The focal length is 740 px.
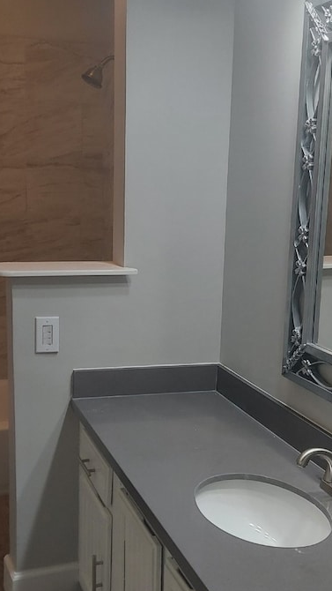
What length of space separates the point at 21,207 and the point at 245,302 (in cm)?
190

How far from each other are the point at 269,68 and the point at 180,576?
1.49 meters

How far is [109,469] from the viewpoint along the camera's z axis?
2143mm

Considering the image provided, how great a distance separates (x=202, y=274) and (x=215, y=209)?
23cm

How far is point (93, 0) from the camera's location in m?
3.89

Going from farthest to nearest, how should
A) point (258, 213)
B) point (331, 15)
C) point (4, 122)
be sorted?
point (4, 122) > point (258, 213) > point (331, 15)

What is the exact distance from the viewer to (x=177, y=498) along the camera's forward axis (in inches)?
69.4

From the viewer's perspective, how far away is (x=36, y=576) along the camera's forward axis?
262cm

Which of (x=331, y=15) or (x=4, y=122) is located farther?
(x=4, y=122)

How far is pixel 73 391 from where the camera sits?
253cm

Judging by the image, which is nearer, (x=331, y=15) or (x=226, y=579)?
(x=226, y=579)

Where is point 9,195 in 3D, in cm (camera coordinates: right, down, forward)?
(-83, -53, 396)

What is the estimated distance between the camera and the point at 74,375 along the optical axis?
251 centimetres

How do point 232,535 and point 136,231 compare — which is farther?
point 136,231

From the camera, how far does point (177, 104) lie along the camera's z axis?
250 cm

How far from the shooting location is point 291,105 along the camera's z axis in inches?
84.0

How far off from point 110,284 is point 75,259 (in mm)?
1625

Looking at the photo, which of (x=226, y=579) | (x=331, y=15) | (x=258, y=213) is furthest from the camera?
(x=258, y=213)

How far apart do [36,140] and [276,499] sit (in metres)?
2.66

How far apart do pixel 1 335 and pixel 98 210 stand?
87 centimetres

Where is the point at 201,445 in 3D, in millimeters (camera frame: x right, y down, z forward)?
(101, 431, 2114)

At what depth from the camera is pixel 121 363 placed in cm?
257

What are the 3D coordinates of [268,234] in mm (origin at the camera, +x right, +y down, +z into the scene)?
(316, -189, 2291)
